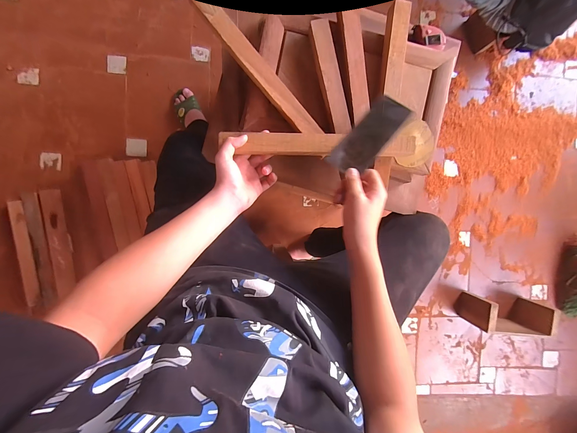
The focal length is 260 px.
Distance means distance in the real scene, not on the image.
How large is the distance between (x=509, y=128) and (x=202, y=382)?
147.9cm

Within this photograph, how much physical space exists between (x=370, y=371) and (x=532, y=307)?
3.743 feet

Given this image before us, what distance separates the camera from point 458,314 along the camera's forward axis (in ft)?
3.637

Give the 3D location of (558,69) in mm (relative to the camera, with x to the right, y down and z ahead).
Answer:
(1227, -668, 1185)

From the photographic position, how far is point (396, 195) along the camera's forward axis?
58.0 cm

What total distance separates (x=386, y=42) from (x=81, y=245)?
113.1cm

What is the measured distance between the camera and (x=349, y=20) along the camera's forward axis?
1.518 ft

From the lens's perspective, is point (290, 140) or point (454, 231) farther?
point (454, 231)

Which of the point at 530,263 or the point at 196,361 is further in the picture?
the point at 530,263

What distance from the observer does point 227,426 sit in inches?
6.96

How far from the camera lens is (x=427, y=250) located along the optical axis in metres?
0.491

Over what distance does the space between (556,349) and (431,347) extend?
606 mm

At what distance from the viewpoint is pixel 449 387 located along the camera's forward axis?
1134mm

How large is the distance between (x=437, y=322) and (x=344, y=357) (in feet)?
3.200

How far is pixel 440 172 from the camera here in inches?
43.69

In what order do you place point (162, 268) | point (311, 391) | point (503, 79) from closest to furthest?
1. point (311, 391)
2. point (162, 268)
3. point (503, 79)

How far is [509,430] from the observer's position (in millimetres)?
1152

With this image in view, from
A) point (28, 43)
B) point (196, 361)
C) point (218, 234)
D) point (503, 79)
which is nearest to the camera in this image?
point (196, 361)

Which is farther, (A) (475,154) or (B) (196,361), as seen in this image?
(A) (475,154)

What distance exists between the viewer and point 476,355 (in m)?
1.149

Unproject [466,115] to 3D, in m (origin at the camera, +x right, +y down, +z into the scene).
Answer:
(0.764, -0.434, 1.116)

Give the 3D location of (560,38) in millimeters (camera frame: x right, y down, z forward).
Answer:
(1241, -813, 1187)

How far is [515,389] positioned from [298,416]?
1.497 metres
